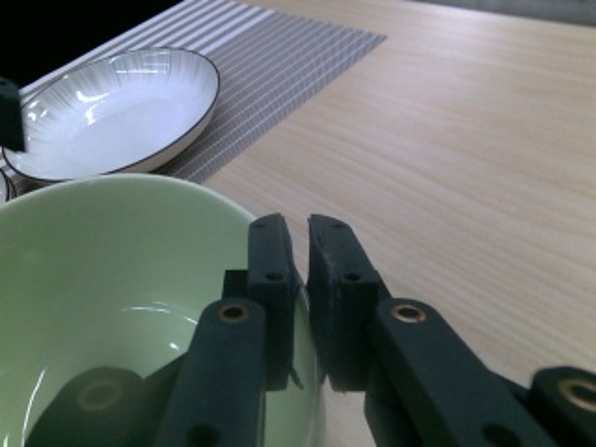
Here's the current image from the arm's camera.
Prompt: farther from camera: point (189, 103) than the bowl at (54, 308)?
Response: Yes

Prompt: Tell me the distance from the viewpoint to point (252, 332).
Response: ~2.5 in

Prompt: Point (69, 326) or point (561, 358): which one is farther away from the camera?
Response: Point (561, 358)

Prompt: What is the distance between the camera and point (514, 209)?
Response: ~9.6 in

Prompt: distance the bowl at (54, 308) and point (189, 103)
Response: ~9.5 in

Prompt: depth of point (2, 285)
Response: ~5.0 in

